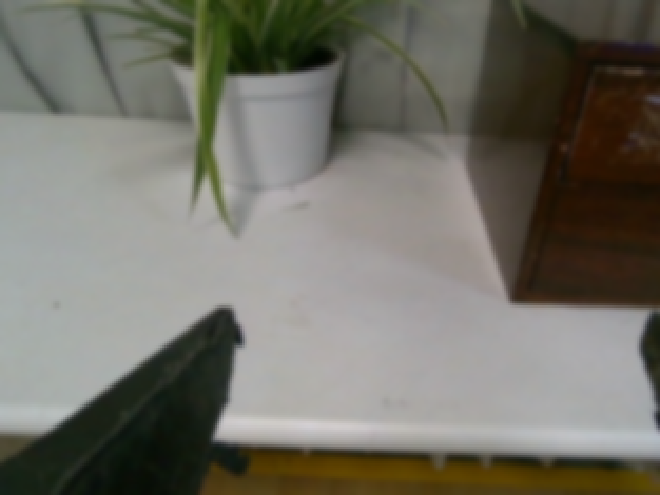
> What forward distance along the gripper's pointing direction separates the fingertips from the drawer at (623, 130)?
approx. 224 mm
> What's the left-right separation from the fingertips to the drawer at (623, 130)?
right by 141 mm
